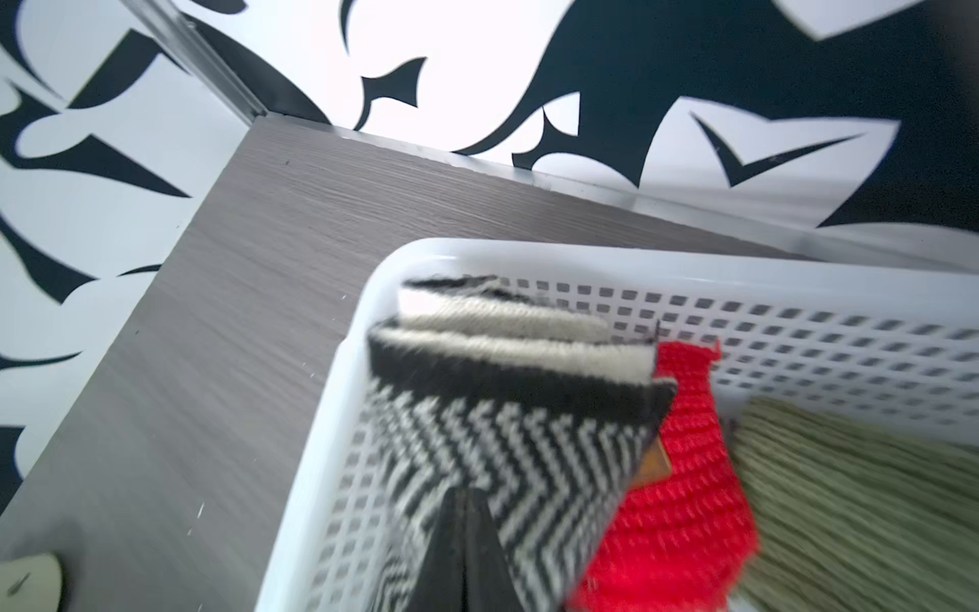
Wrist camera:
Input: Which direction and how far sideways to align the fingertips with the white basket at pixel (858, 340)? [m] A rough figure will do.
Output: right by 0.16 m
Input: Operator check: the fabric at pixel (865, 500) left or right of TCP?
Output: right
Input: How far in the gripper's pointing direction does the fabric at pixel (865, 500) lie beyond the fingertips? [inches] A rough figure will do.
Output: 1 in
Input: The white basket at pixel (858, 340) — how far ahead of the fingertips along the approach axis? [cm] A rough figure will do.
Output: 6 cm
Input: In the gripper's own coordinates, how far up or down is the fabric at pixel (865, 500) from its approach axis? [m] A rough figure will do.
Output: down by 0.04 m
